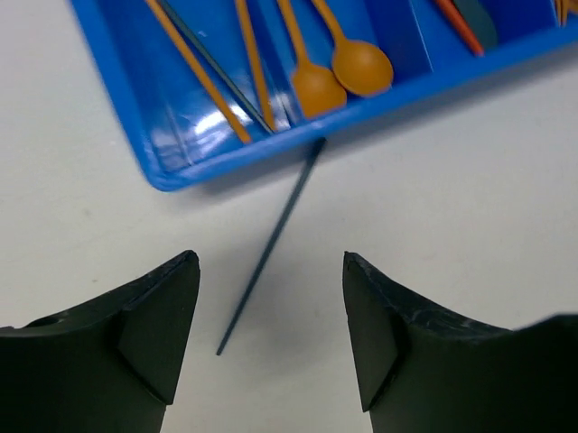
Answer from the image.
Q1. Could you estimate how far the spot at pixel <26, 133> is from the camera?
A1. 25.0 centimetres from the camera.

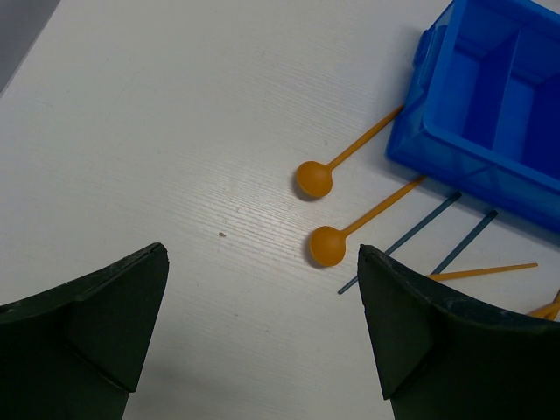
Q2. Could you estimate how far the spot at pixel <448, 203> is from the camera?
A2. 39.2 centimetres from the camera.

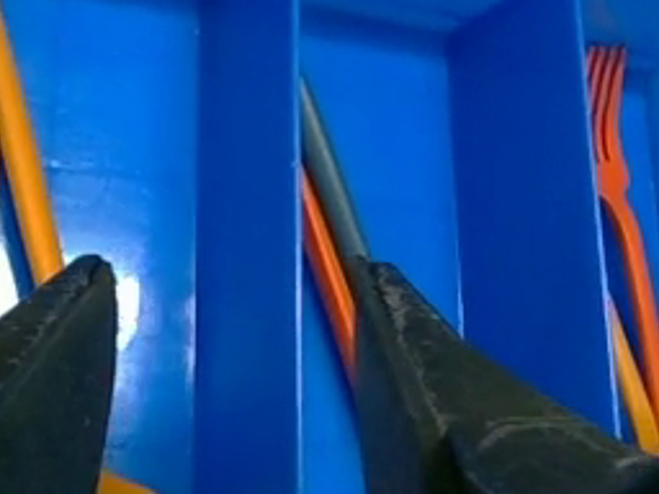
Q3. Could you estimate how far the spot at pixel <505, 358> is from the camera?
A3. 28.0 centimetres from the camera.

